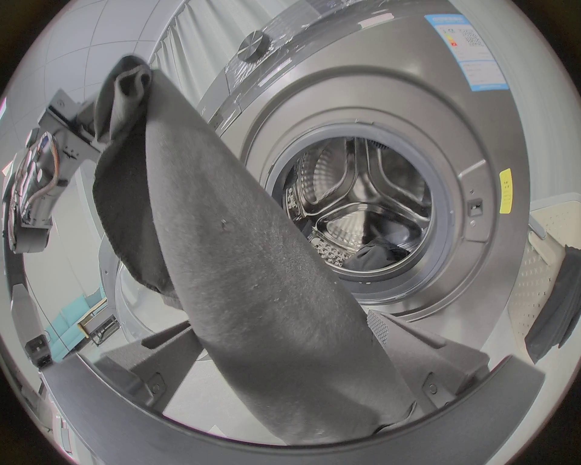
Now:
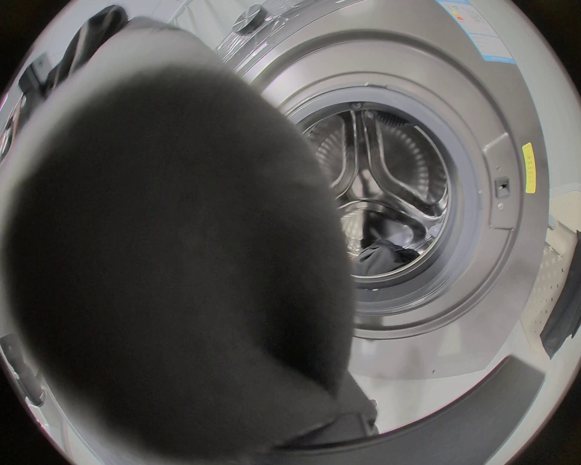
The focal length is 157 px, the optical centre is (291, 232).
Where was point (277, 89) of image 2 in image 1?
[281, 119]
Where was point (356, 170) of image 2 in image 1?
[356, 175]
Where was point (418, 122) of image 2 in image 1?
[399, 153]
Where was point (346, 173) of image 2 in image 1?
[347, 177]
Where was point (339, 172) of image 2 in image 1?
[341, 175]
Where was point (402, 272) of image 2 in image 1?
[390, 270]
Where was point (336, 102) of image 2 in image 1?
[330, 136]
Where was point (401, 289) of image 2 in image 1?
[388, 284]
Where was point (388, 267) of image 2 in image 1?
[381, 263]
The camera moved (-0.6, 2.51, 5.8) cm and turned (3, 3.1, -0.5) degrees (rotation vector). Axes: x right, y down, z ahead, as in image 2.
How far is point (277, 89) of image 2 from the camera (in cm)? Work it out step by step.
In image 1: (281, 119)
Lens distortion: too large to triangulate
Depth ≈ 16.4 cm
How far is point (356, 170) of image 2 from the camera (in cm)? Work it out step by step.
In image 1: (356, 175)
Lens distortion: too large to triangulate
Depth ≈ 40.3 cm
